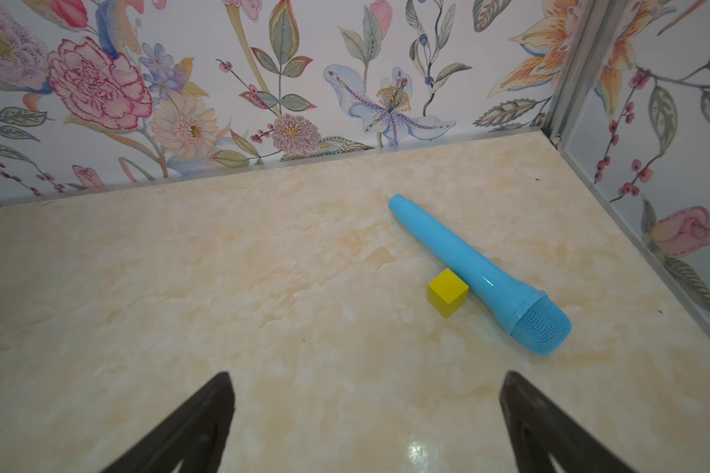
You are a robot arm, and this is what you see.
Q: Before grasping the smooth light-blue tube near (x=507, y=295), does the gripper need to go left?
A: No.
Q: Is the gripper going to be short of the smooth light-blue tube even after moving 20 cm in the direction it points?
A: No.
Q: How far is the yellow cube in front of your fingers, counting only the direction they point in centimeters? Digits only.
A: 16.5
